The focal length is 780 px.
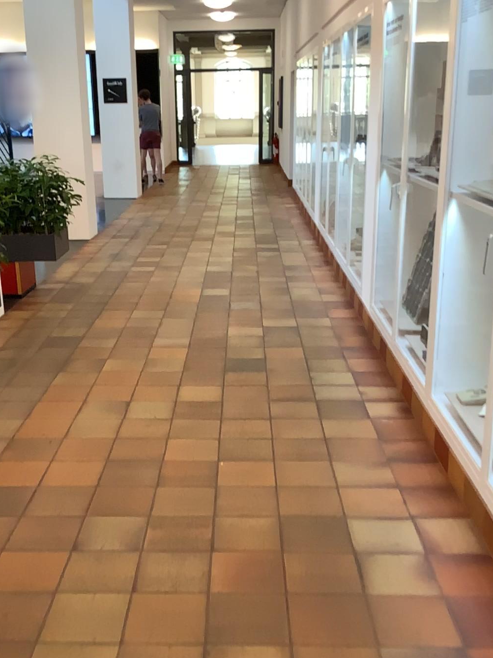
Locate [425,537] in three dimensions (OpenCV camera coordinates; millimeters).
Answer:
(656, 765, 2900)

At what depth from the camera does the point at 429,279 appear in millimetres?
3900

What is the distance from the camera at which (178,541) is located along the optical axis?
9.38 ft

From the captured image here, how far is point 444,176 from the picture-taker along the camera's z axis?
11.7ft

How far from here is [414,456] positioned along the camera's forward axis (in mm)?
3562

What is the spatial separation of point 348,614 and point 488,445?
1090 mm

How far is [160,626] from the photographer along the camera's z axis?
2.39 meters

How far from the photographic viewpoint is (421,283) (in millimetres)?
4049

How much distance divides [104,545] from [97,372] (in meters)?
1.89

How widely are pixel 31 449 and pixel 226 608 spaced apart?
1507mm

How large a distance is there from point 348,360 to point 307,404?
0.74 m

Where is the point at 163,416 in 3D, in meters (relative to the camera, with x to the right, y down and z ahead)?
(-0.42, 0.45, 4.00)

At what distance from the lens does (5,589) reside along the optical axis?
8.38ft

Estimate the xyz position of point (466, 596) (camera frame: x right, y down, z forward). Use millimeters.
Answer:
(709, 865, 2562)

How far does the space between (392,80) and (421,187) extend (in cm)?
78

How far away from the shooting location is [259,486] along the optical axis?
3277 mm

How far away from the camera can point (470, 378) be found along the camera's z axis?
3.57 metres
